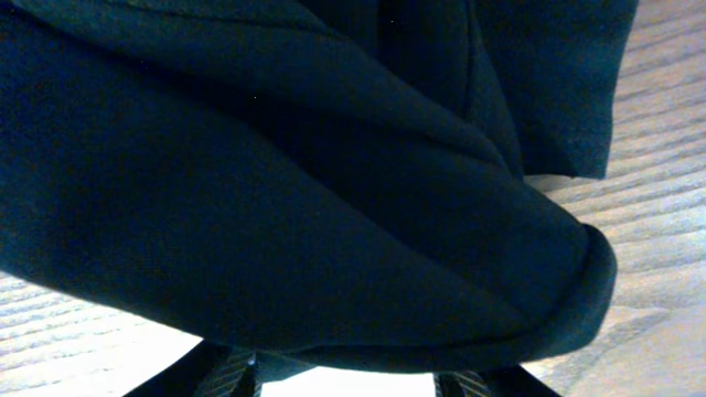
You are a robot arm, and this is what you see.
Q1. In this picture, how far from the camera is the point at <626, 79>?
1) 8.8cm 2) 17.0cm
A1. 1

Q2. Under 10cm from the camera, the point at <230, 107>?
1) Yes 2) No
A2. 1

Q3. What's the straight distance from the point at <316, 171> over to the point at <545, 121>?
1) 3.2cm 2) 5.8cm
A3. 2

